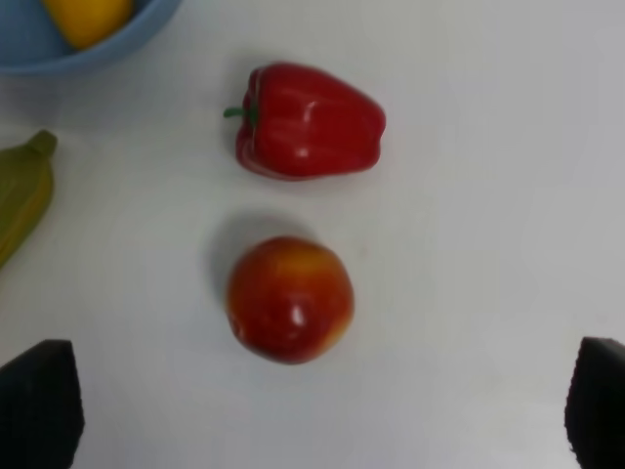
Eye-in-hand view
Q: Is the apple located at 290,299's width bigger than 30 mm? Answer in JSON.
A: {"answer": true}
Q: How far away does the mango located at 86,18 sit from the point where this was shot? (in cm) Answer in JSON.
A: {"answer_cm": 34.6}
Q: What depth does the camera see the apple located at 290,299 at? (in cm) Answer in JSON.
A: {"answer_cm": 31.9}
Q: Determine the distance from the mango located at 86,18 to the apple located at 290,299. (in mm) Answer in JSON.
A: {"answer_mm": 202}
